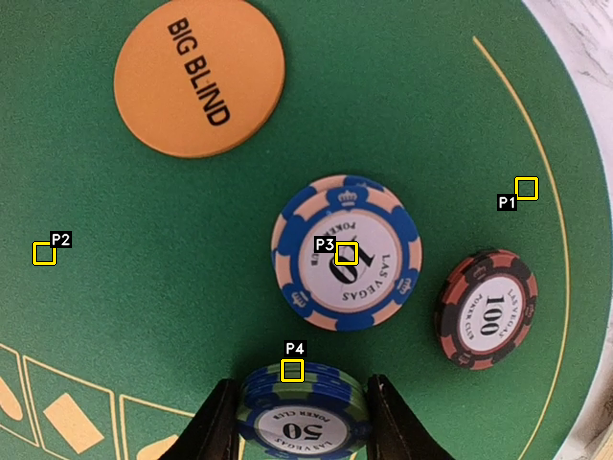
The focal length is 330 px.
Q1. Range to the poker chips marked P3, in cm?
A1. 8.6 cm.

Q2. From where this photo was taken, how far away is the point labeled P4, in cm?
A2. 8.5 cm.

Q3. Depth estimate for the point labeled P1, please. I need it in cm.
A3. 9.4 cm.

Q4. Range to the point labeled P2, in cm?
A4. 8.6 cm.

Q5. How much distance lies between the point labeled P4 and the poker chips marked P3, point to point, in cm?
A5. 3.5 cm.

